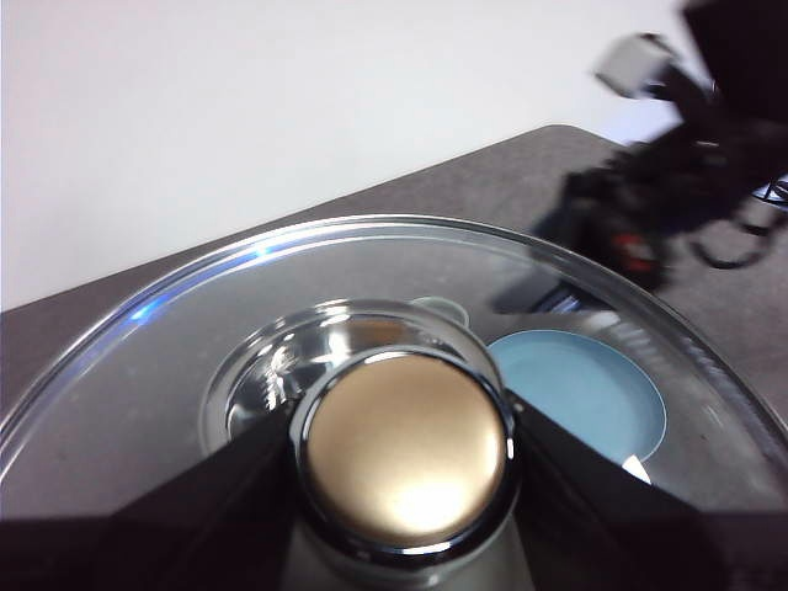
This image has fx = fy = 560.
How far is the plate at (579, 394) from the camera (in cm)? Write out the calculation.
Actual size ≈ 19.3 cm
Edge pixels: (513, 335), (662, 439)
Apparent size = √((662 - 513)² + (439 - 335)²) = 182 px
Depth = focal length × actual size / apparent size = 560 × 19.3 / 182 = 59.4 cm
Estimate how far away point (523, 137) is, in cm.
118.1
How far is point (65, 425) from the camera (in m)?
0.195
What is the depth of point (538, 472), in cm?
9.9
